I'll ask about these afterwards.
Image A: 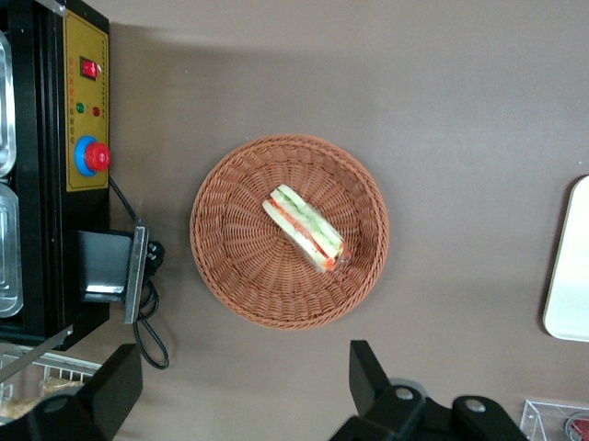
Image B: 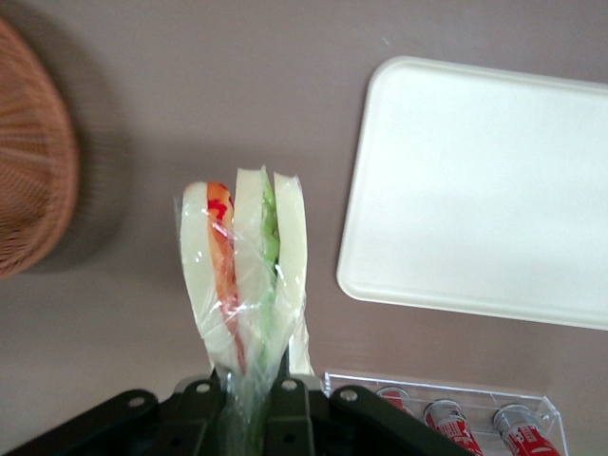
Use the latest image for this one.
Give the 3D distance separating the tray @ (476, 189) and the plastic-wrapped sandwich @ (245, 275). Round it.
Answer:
About 35 cm apart.
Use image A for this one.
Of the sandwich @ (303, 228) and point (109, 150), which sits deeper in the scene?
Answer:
Point (109, 150) lies farther out.
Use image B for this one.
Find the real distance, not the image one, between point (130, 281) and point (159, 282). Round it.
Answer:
Straight line: 4 cm.
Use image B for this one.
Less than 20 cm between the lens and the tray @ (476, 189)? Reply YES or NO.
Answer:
NO
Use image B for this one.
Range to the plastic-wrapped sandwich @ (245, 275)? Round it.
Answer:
13 cm or so.
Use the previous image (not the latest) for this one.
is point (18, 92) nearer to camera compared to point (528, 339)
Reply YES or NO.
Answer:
YES
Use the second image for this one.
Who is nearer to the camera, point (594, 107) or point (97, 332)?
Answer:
The nearer one is point (594, 107).
